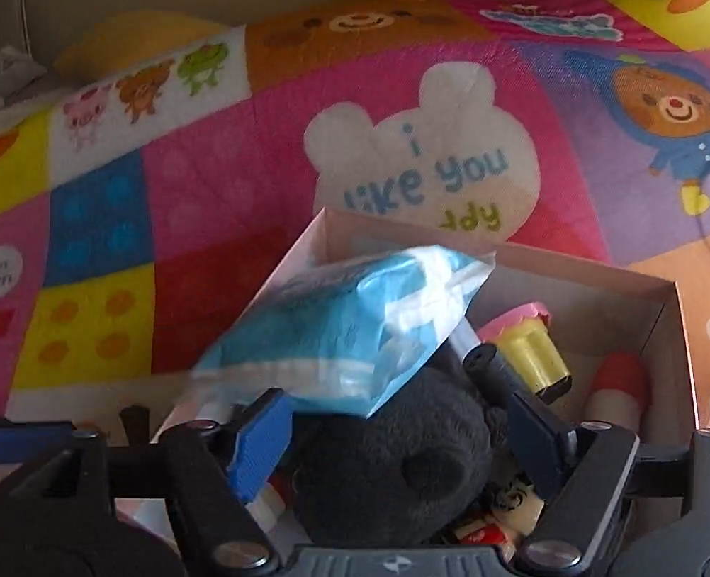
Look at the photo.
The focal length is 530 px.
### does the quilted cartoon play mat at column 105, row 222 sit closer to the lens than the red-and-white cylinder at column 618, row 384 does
No.

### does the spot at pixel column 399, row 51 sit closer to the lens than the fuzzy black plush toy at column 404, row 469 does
No.

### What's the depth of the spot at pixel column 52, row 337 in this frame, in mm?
Approximately 307 mm.

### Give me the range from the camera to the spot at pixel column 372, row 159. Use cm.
Approximately 33.7 cm.

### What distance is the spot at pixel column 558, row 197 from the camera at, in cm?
Approximately 31.0 cm.

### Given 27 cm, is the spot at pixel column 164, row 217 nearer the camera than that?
No.

